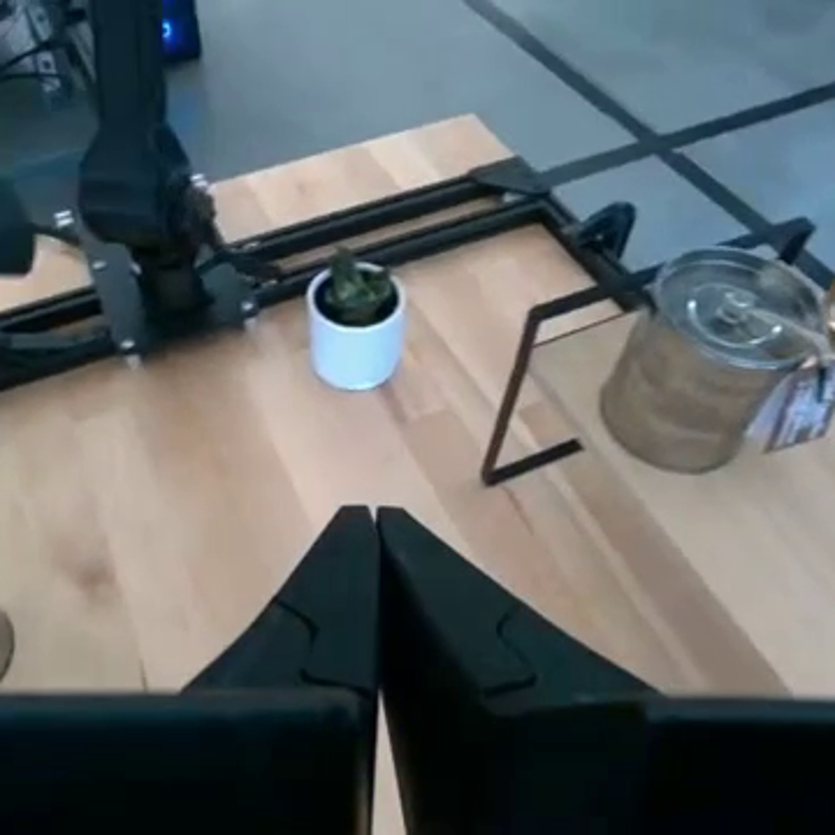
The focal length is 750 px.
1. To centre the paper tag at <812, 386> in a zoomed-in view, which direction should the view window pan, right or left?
right
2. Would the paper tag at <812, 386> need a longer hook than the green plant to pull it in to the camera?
no
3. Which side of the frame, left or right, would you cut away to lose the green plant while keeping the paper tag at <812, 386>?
left
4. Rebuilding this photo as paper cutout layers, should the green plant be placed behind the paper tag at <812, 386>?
yes
